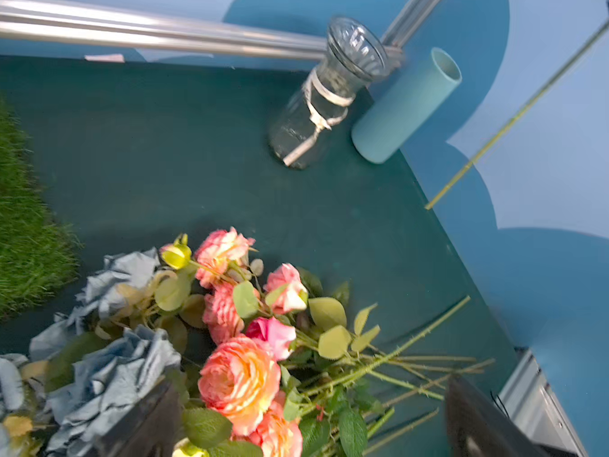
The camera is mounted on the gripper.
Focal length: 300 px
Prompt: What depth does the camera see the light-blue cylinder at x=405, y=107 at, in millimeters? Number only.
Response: 537

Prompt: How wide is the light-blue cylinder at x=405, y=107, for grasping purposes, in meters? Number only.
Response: 0.08

